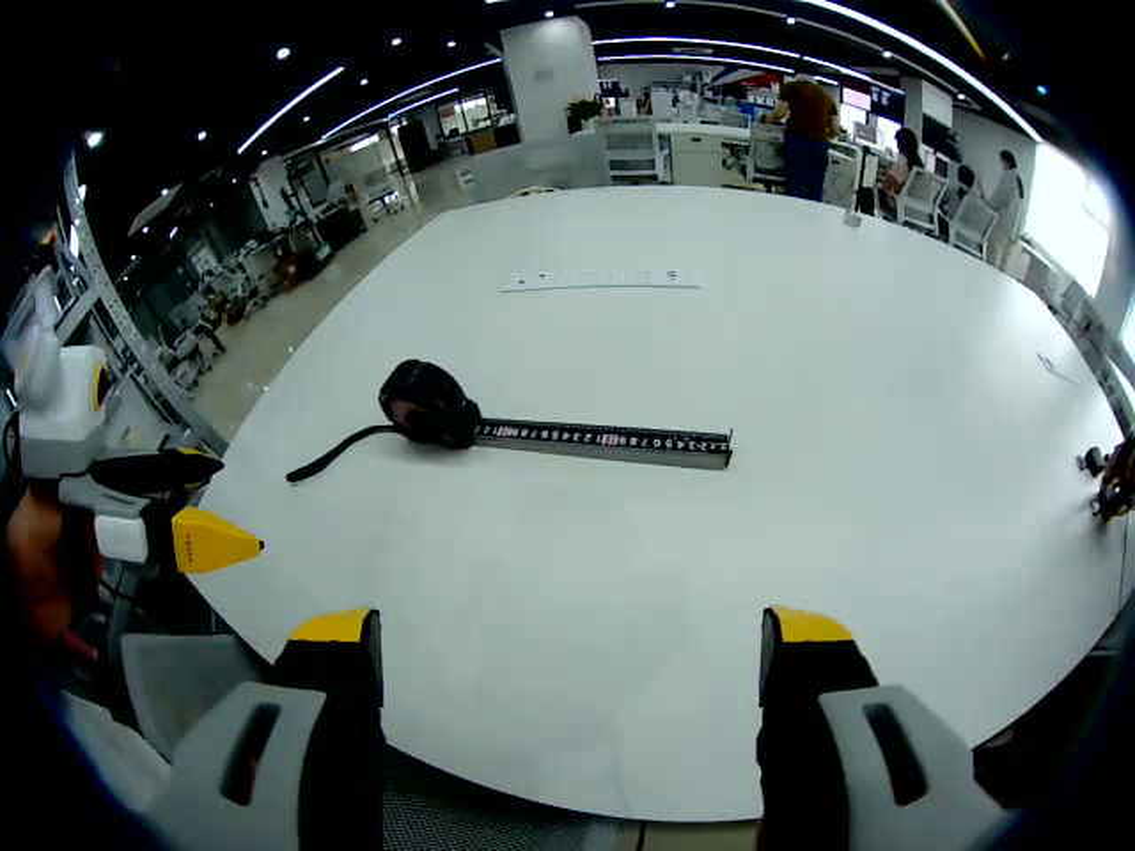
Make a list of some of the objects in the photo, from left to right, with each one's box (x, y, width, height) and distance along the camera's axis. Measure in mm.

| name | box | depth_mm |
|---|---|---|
| white desk | [195, 186, 929, 635] | 331 |
| black tape measure | [286, 360, 446, 124] | 313 |
| white office chair | [358, 167, 39, 48] | 4206 |
| white ruler | [502, 268, 199, 25] | 507 |
| white office chair | [596, 117, 67, 64] | 2240 |
| white desk | [656, 122, 94, 22] | 2130 |
| white office chair | [747, 121, 37, 63] | 2082 |

